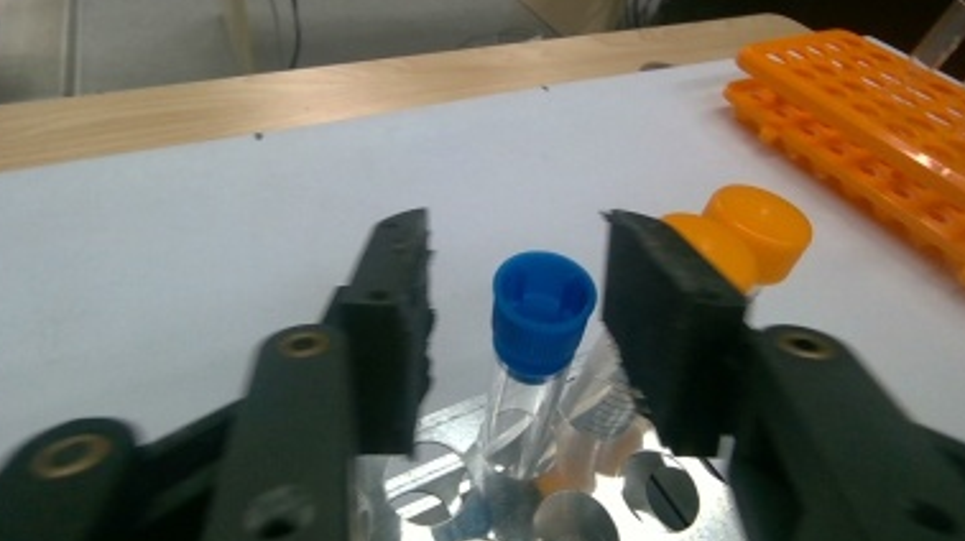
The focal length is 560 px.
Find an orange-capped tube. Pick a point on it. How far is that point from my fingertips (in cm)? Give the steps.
Where the fingertips would meet: at (511, 257), depth ~ 11.2 cm
Orange-capped tube: at (756, 215), depth ~ 11.4 cm
Forward = object depth - fingertip depth = 11.4 - 11.2 = 0.2 cm
Right of the fingertips ~ 5.1 cm
Down from the fingertips ~ -0.9 cm
Straight-line distance = sqrt(forward**2 + right**2 + down**2) = sqrt(0.2**2 + 5.1**2 + (-0.9)**2) = 5.2 cm
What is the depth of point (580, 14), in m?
1.91
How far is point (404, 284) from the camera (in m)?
0.08
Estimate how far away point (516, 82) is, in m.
0.44
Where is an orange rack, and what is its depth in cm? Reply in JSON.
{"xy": [892, 133], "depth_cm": 31.6}
